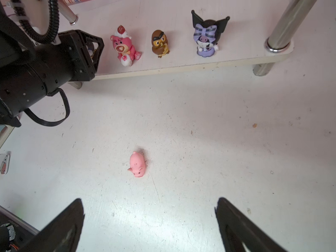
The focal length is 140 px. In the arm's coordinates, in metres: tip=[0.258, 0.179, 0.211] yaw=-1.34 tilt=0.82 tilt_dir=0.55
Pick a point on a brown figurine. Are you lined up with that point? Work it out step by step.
Brown figurine: at (159, 43)
Spot straight below the gripper: (182, 184)
Offset right in the picture ≈ -0.015 m
Offset up in the picture ≈ 0.229 m
Picture right, in the arm's axes = (cos(yaw), sin(yaw)) = (cos(-1.34), sin(-1.34)) = (0.229, -0.973)
Picture up, in the arm's axes = (-sin(yaw), cos(yaw)) = (0.973, 0.229)
Move = offset right × picture right + offset up × picture up = -0.015 × (0.229, -0.973) + 0.229 × (0.973, 0.229) = (0.219, 0.067) m
Target = tip + move = (0.258, 0.179) + (0.219, 0.067) = (0.477, 0.246) m
Distance to move = √(0.219² + 0.067²) = 0.229 m
Lined up (within 0.02 m)? 0.229 ≥ 0.02, so no
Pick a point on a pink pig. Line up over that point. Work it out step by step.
Pink pig: at (137, 165)
Spot straight below the gripper: (182, 184)
Offset right in the picture ≈ -0.086 m
Offset up in the picture ≈ 0.035 m
Picture right, in the arm's axes = (cos(yaw), sin(yaw)) = (cos(-1.34), sin(-1.34)) = (0.229, -0.973)
Picture up, in the arm's axes = (-sin(yaw), cos(yaw)) = (0.973, 0.229)
Move = offset right × picture right + offset up × picture up = -0.086 × (0.229, -0.973) + 0.035 × (0.973, 0.229) = (0.014, 0.092) m
Target = tip + move = (0.258, 0.179) + (0.014, 0.092) = (0.272, 0.271) m
Distance to move = √(0.014² + 0.092²) = 0.093 m
Lined up before the move (within 0.02 m)? 0.093 ≥ 0.02, so no
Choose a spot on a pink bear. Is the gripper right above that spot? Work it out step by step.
Pink bear: at (123, 46)
Spot straight below the gripper: (182, 184)
Offset right in the picture ≈ -0.083 m
Offset up in the picture ≈ 0.235 m
Picture right, in the arm's axes = (cos(yaw), sin(yaw)) = (cos(-1.34), sin(-1.34)) = (0.229, -0.973)
Picture up, in the arm's axes = (-sin(yaw), cos(yaw)) = (0.973, 0.229)
Move = offset right × picture right + offset up × picture up = -0.083 × (0.229, -0.973) + 0.235 × (0.973, 0.229) = (0.210, 0.135) m
Target = tip + move = (0.258, 0.179) + (0.210, 0.135) = (0.468, 0.314) m
Distance to move = √(0.210² + 0.135²) = 0.250 m
Lined up (within 0.02 m)? 0.250 ≥ 0.02, so no
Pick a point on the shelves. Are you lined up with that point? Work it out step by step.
Shelves: at (238, 50)
Spot straight below the gripper: (182, 184)
Offset right in the picture ≈ 0.113 m
Offset up in the picture ≈ 0.207 m
Picture right, in the arm's axes = (cos(yaw), sin(yaw)) = (cos(-1.34), sin(-1.34)) = (0.229, -0.973)
Picture up, in the arm's axes = (-sin(yaw), cos(yaw)) = (0.973, 0.229)
Move = offset right × picture right + offset up × picture up = 0.113 × (0.229, -0.973) + 0.207 × (0.973, 0.229) = (0.227, -0.063) m
Target = tip + move = (0.258, 0.179) + (0.227, -0.063) = (0.485, 0.116) m
Distance to move = √(0.227² + (-0.063)²) = 0.236 m
Lined up (within 0.02 m)? 0.236 ≥ 0.02, so no
